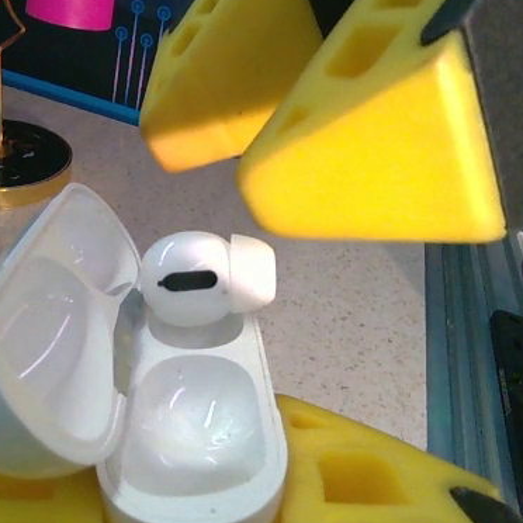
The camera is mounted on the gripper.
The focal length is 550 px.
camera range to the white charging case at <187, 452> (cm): 6
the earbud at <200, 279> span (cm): 2
